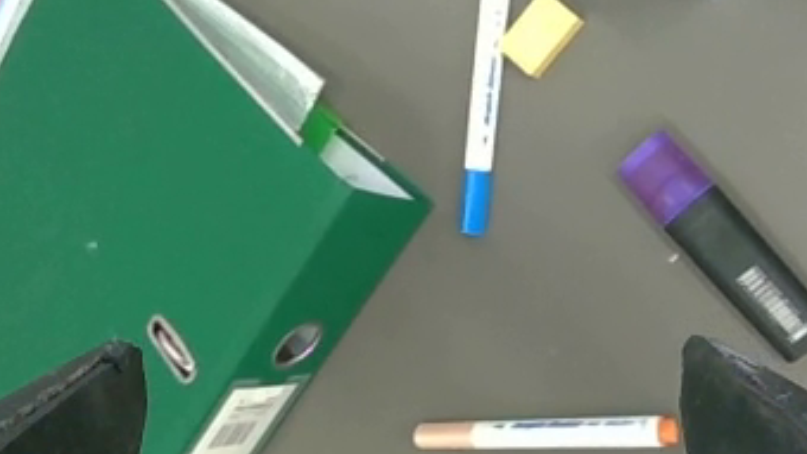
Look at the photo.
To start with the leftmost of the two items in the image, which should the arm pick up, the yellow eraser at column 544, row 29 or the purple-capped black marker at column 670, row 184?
The yellow eraser
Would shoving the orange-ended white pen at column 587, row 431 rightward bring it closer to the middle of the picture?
No
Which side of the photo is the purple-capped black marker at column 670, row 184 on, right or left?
Right
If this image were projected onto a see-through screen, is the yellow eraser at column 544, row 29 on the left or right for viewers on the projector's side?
Right
